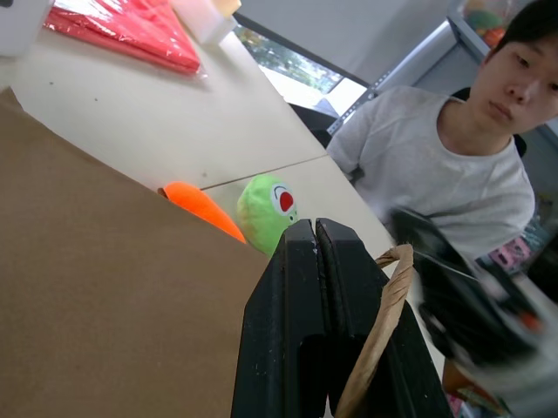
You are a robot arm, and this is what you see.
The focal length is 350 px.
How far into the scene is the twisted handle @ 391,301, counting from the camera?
~2.4 inches

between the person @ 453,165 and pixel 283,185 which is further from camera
The person @ 453,165

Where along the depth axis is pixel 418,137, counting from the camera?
~29.5 inches

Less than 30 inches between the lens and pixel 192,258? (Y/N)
Y

